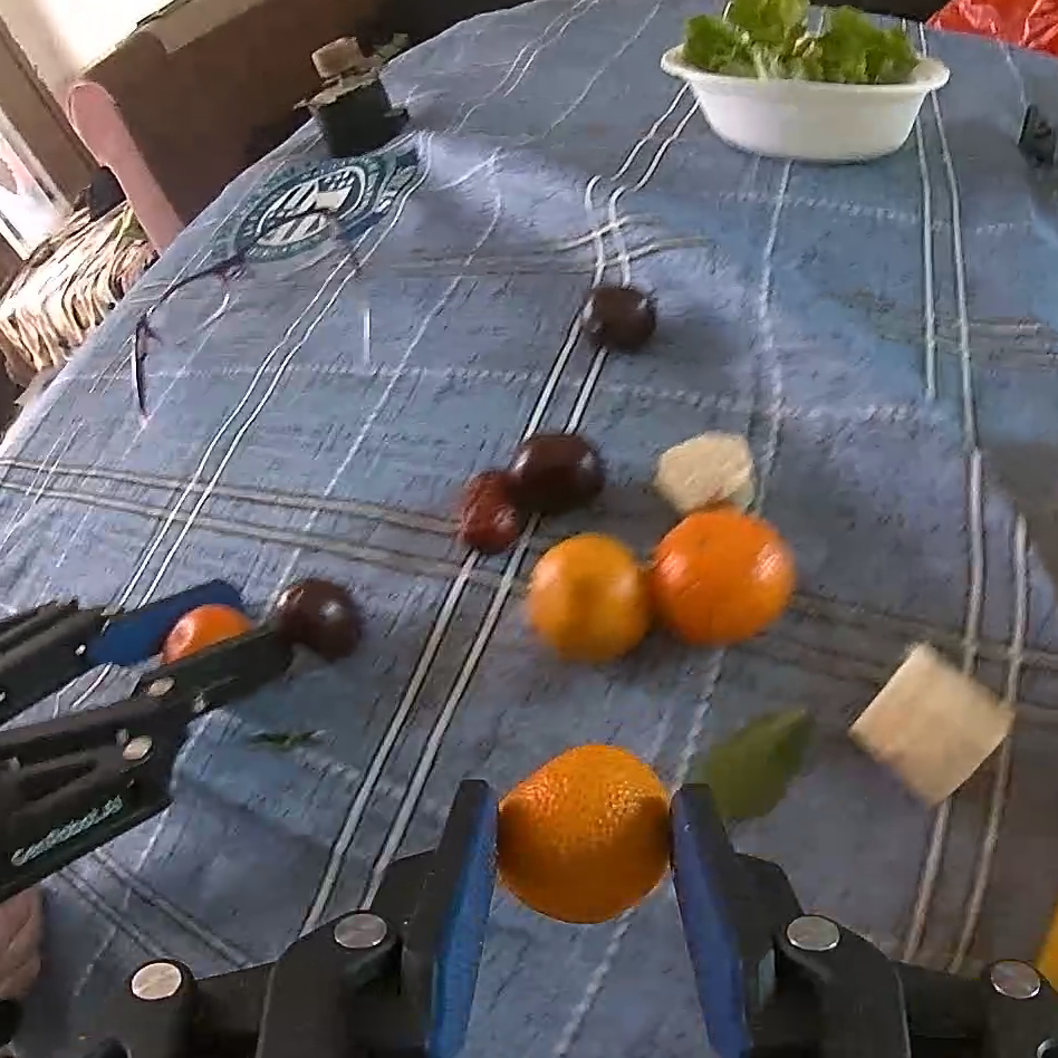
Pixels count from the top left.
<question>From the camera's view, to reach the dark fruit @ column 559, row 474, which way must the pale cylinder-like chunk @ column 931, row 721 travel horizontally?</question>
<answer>left</answer>
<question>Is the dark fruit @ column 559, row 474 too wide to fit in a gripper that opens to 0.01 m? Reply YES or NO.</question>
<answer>YES</answer>
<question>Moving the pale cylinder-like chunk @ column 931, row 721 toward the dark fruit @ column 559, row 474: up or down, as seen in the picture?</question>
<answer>up</answer>
